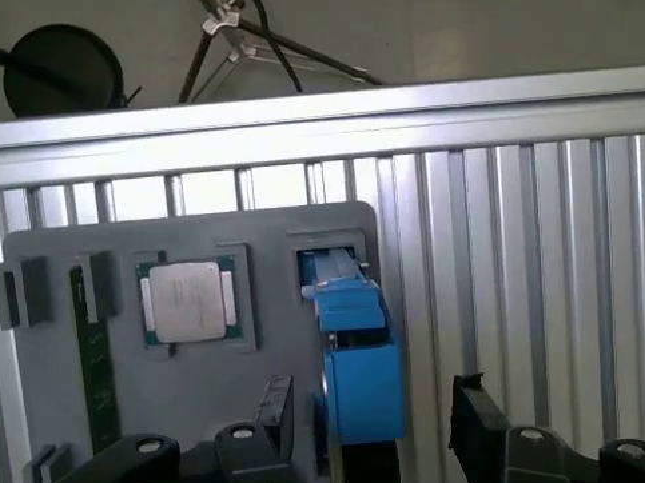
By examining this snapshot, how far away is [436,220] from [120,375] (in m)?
0.197

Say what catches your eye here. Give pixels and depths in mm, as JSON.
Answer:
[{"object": "green memory stick", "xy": [94, 356], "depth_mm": 279}]

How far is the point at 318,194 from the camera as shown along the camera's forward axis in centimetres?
29.3

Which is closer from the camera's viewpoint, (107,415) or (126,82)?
(107,415)

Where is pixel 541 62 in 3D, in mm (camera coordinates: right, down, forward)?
(456, -374, 1066)

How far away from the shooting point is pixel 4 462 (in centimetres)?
31.0

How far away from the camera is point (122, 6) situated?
1060mm

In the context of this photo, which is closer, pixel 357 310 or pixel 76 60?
pixel 357 310

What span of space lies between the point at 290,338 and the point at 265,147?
107mm

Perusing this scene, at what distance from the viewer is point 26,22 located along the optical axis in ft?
3.511

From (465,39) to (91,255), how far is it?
98.9 cm

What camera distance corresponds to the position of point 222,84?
3.398 feet

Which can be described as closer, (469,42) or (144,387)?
(144,387)

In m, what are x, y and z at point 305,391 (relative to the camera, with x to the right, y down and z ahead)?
(-0.010, 0.084, 0.296)

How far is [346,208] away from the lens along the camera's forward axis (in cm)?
28.6

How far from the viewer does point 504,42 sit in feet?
3.482

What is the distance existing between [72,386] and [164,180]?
0.417 ft

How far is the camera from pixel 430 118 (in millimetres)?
289
